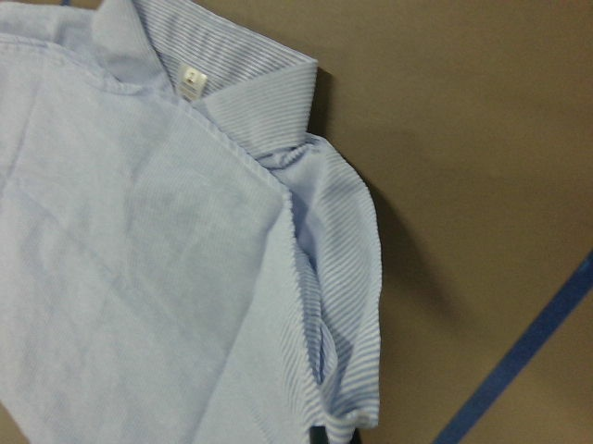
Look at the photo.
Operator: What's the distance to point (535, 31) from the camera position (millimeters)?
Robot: 202 millimetres.
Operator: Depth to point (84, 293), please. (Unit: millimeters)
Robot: 360 millimetres.
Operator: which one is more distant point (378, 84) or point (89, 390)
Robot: Point (89, 390).
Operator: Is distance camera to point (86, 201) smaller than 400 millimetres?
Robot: Yes.
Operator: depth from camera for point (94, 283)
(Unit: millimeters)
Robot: 353 millimetres.
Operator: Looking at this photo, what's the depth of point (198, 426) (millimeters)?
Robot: 309 millimetres.
